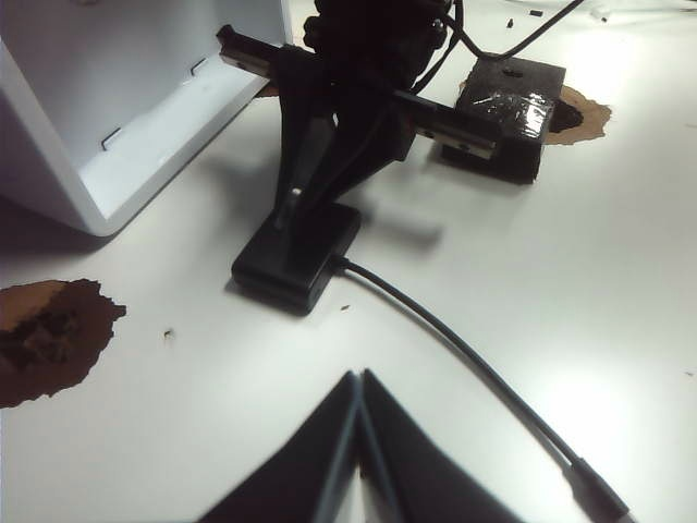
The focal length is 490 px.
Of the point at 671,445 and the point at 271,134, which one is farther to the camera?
the point at 271,134

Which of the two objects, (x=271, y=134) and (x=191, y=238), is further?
(x=271, y=134)

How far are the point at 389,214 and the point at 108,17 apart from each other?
21.8 cm

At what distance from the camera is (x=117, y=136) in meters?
0.35

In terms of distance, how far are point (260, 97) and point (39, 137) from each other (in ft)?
0.61

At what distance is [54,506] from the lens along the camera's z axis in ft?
0.74

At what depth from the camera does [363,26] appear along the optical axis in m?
0.25

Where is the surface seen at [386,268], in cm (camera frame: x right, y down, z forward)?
(1.7, 0.3, 29.6)

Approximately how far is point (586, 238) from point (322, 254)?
0.17m

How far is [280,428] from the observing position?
24.1 centimetres

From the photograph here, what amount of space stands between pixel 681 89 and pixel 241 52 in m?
0.35

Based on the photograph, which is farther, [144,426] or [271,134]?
[271,134]

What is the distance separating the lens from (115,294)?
29.7cm

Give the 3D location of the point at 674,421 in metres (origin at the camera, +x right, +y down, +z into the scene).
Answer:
(0.153, 0.076, 0.240)

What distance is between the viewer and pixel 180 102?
378 millimetres

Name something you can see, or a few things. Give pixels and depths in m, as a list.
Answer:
- black USB adpator box [297,256]: 0.279 m

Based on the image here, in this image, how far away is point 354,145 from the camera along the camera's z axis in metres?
0.26

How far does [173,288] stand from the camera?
298mm
